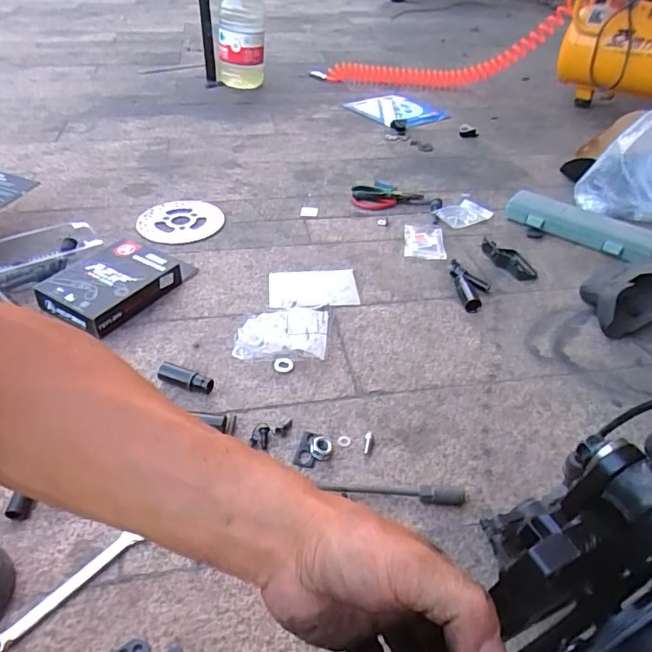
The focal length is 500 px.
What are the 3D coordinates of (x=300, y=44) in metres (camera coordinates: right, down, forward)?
(-0.115, -1.249, 2.242)

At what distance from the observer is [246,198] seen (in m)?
1.090

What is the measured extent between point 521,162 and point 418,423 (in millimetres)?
932

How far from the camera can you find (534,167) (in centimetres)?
128.6

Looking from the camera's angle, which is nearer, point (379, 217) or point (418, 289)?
point (418, 289)

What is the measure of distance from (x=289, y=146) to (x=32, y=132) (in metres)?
0.669

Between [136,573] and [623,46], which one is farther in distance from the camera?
[623,46]

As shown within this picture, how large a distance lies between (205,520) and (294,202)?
923 mm

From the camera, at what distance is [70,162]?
3.846 feet

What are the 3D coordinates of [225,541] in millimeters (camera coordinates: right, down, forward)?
(-48, 102, 239)

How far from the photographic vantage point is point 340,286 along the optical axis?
0.867 metres

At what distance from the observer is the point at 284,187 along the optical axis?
113.4 centimetres

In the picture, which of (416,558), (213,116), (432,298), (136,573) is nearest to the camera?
(416,558)

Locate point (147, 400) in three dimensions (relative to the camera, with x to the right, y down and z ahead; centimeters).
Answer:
(-9.3, 3.9, 26.1)

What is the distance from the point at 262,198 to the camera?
1.086 meters

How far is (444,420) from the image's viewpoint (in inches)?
26.30

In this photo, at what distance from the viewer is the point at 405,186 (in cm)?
117.4

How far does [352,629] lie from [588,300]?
0.767 m

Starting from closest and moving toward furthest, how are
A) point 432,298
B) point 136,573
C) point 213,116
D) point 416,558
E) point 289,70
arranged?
point 416,558, point 136,573, point 432,298, point 213,116, point 289,70

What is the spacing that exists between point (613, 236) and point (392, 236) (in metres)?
0.427

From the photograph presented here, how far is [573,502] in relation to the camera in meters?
0.241

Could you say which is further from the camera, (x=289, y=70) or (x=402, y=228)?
(x=289, y=70)

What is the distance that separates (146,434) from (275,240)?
758 millimetres
